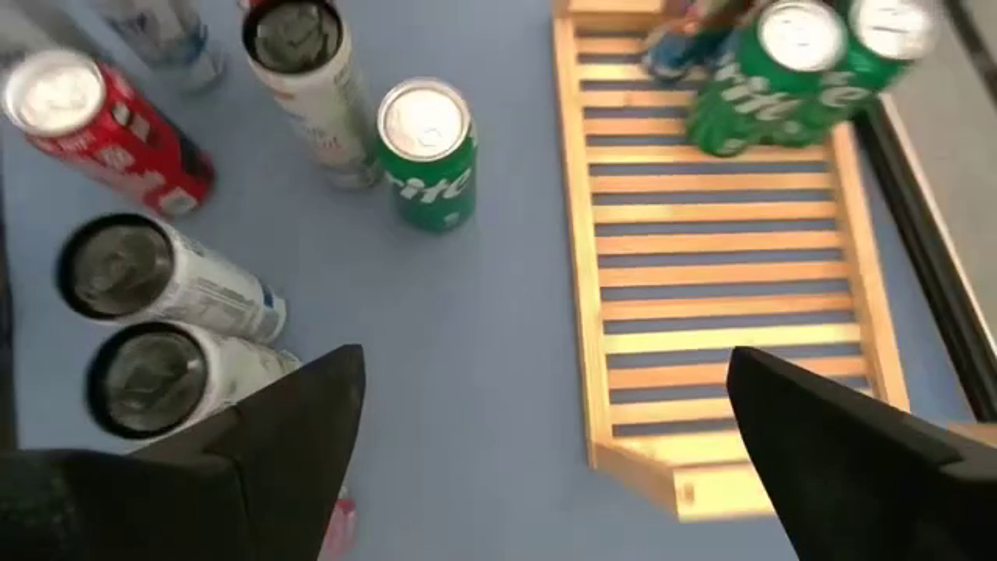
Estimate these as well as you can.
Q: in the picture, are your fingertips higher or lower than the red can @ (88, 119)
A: In the picture, the fingertips appear lower than the red can @ (88, 119).
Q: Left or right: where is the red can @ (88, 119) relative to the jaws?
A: Left, no doubt.
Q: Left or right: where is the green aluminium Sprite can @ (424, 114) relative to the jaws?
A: Left, no doubt.
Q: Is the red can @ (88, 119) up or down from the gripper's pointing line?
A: In the gripper frame, the vertical direction toward the red can @ (88, 119) is up.
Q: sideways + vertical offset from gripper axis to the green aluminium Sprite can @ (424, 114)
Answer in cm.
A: The gripper should go 6.1 cm to the left and 4.4 cm up.
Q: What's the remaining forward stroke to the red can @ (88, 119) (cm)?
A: 20.7 cm from the fingertips.
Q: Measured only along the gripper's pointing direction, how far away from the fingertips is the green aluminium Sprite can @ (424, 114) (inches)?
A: Estimated 9.1 in.
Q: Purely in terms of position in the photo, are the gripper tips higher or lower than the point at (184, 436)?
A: The gripper tips are higher in the photo.
